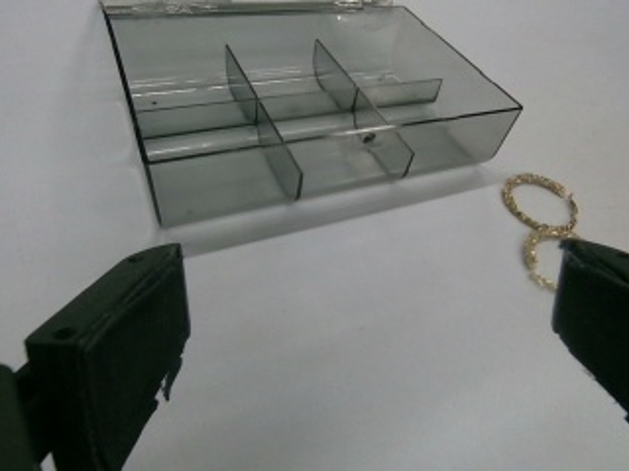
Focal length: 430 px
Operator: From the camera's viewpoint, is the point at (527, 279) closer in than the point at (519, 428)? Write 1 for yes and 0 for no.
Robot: 0
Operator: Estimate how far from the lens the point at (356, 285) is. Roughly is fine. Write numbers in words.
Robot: Eighteen centimetres.
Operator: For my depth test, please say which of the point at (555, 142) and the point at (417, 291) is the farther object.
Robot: The point at (555, 142).
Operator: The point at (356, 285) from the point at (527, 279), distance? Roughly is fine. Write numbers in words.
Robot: Eight centimetres.
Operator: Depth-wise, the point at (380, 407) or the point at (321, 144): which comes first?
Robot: The point at (380, 407).
